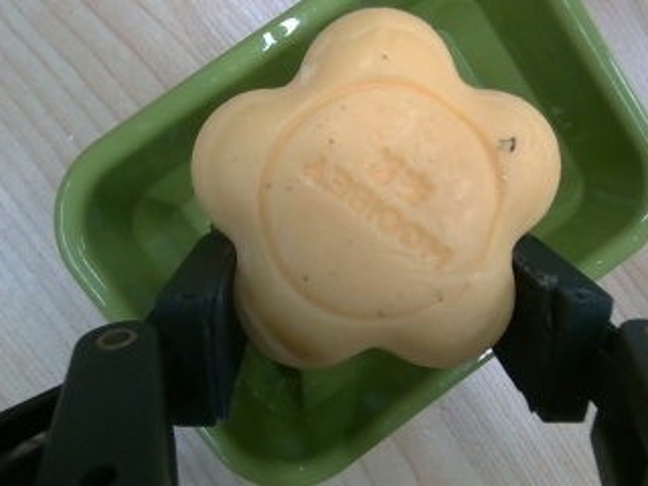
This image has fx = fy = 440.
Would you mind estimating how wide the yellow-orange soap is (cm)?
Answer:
Something like 6.1 centimetres.
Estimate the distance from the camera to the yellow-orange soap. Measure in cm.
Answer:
Approximately 6.6 centimetres.
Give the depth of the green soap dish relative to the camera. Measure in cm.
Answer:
Maybe 10.1 centimetres.
